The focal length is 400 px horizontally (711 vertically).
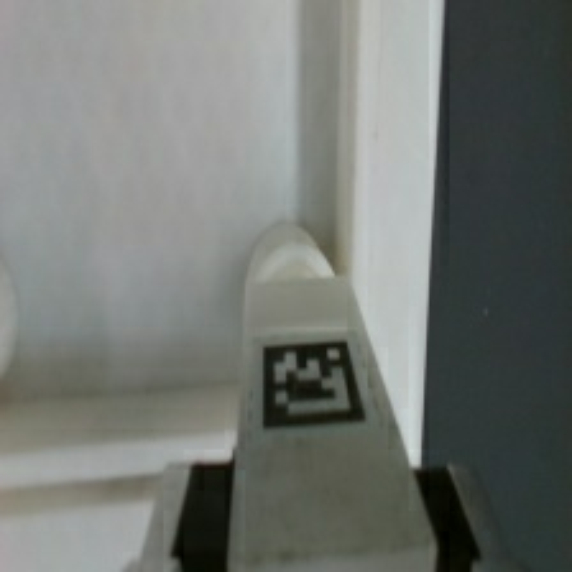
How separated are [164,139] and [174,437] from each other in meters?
0.061

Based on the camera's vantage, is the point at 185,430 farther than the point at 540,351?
No

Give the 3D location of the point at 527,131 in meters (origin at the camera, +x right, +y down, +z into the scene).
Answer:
(0.100, -0.036, 0.170)

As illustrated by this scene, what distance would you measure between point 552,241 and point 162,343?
0.169 metres

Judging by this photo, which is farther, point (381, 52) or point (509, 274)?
point (509, 274)

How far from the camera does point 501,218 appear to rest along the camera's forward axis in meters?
0.173

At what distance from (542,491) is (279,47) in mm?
168

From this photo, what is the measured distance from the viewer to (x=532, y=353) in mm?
183

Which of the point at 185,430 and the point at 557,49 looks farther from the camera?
the point at 557,49

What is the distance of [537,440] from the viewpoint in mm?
189

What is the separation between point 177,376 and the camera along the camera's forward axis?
16.1 cm

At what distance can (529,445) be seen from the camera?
0.189 meters

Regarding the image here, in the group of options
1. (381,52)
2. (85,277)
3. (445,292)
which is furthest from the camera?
(445,292)

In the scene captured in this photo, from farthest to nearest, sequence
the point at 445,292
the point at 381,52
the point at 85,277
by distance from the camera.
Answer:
1. the point at 445,292
2. the point at 85,277
3. the point at 381,52

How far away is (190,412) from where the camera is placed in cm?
14.9

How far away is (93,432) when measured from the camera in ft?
0.460

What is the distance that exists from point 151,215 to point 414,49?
0.326 feet

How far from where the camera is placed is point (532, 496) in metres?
0.192

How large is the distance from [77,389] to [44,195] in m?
0.043

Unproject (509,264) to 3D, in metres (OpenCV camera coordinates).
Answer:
(0.095, -0.004, 0.176)

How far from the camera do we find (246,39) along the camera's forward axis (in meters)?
0.149

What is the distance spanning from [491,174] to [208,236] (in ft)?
0.388

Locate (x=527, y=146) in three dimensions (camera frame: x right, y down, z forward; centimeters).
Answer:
(10.0, -3.2, 17.1)
